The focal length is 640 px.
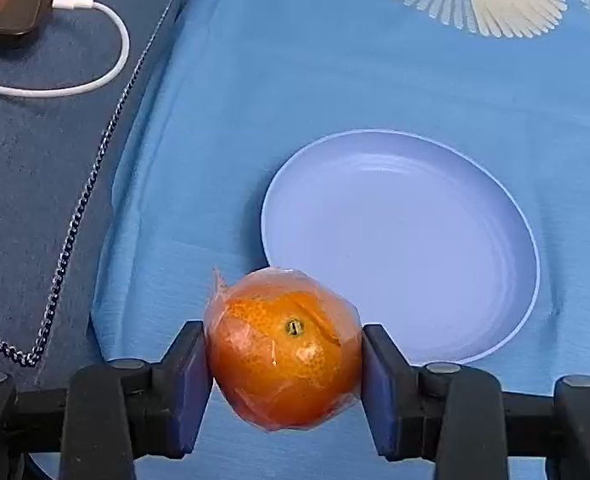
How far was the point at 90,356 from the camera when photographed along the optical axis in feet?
1.160

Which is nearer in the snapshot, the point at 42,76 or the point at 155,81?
the point at 42,76

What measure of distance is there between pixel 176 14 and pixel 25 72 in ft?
0.950

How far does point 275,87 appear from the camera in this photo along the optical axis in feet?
1.770

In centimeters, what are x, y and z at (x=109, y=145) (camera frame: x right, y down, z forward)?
(-13.1, -6.5, 42.7)

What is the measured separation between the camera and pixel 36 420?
91 mm

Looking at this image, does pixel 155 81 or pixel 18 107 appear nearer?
pixel 18 107

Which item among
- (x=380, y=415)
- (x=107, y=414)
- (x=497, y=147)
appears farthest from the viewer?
(x=497, y=147)

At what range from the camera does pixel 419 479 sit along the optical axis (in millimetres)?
357

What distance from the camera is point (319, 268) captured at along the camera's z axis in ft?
1.413

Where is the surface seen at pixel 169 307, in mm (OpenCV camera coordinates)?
(-79, 44, 394)

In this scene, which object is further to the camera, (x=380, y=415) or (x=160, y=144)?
(x=160, y=144)

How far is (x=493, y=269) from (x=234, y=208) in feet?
0.639

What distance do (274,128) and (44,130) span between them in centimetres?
22.6

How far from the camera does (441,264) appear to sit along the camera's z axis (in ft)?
1.469

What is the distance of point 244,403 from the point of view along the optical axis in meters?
0.126

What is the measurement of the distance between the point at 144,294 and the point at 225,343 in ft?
0.915

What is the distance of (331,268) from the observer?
1.421 feet

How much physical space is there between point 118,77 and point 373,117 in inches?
8.81

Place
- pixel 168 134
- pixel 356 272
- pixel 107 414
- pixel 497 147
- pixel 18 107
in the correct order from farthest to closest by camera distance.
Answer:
pixel 497 147, pixel 168 134, pixel 356 272, pixel 18 107, pixel 107 414

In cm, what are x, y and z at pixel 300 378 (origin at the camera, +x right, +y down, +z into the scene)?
(0.1, 2.7, 12.2)

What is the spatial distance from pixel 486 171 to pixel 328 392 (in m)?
0.435

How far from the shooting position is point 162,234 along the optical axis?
0.425m
